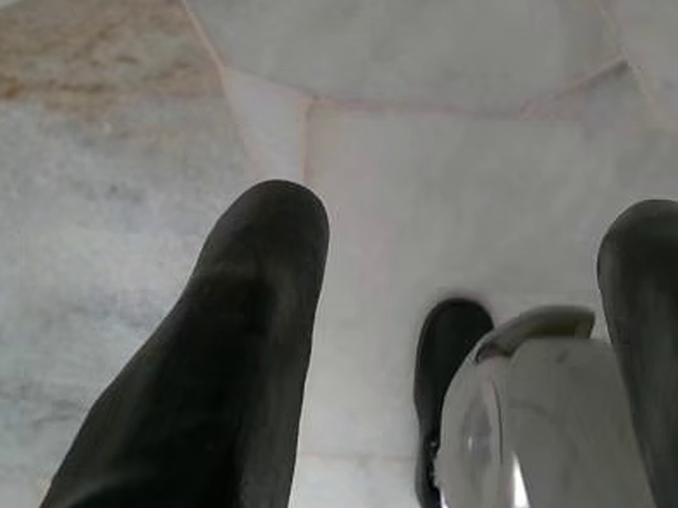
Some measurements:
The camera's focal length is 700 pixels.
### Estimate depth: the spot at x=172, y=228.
25.5 inches

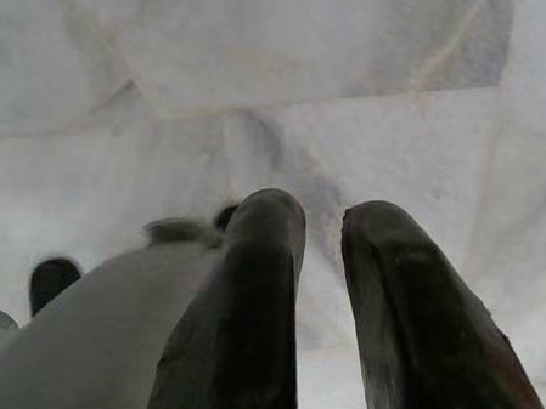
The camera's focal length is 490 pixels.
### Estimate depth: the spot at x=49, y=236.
26.6 inches

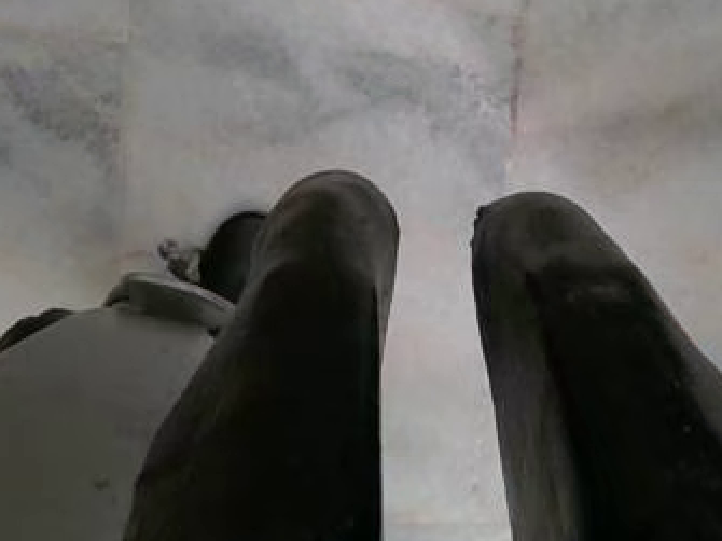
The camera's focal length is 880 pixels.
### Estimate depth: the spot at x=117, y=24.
24.4 inches

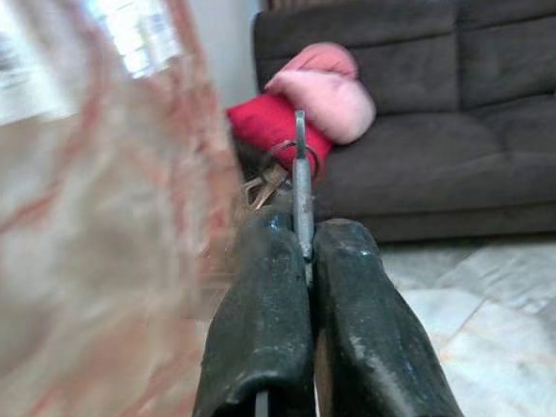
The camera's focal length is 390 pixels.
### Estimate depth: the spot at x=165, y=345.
16.4 inches

